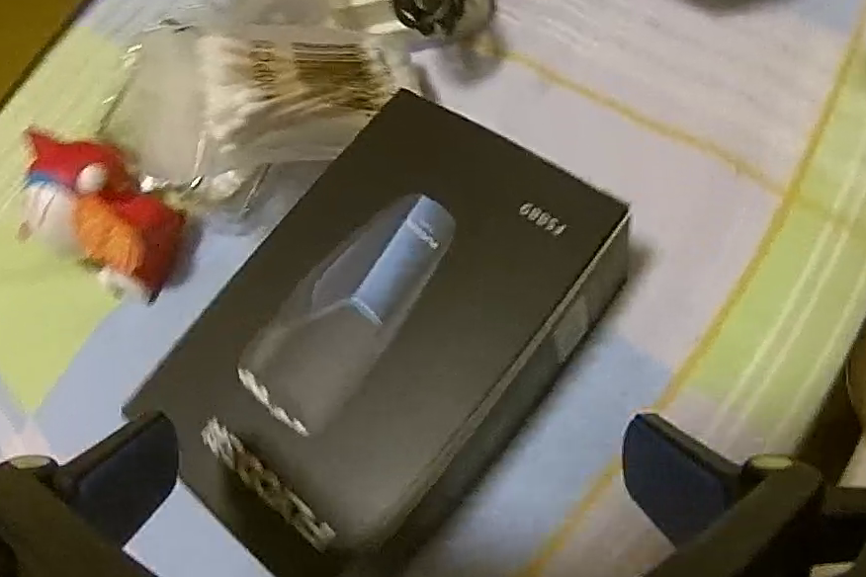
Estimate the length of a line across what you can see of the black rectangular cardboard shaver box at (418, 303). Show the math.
True span: about 12.1 cm
Opposite edges: (228, 528), (540, 159)
Span in pixels = sqrt((540 - 228)^2 + (528 - 159)^2) = 483 px
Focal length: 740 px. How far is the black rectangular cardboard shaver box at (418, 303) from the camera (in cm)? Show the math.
Depth = focal length * true span / span in pixels = 740 * 12.1 / 483 = 18.5 cm
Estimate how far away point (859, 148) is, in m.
0.21
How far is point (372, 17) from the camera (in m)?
0.26
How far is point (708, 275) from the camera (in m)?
0.21
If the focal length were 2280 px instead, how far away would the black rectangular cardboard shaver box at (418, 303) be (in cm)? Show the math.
Depth = focal length * true span / span in pixels = 2280 * 12.1 / 483 = 57.1 cm
